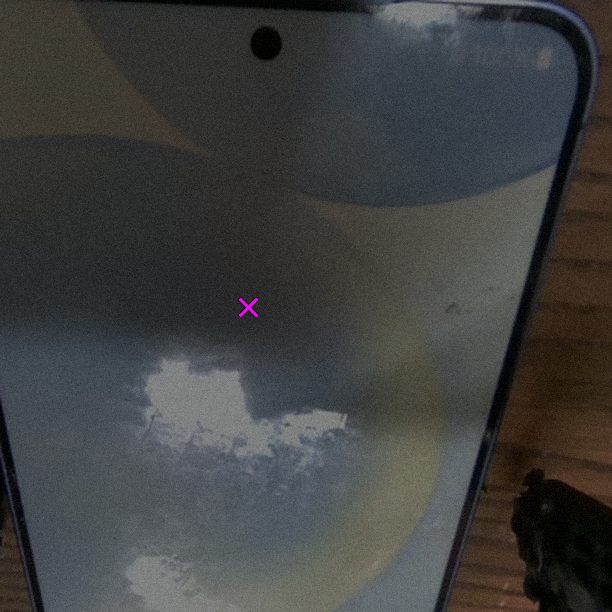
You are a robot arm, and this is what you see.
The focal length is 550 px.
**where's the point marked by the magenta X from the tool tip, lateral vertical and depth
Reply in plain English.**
0.1 cm left, 4.0 cm up and 0.4 cm back in the hand's frame.

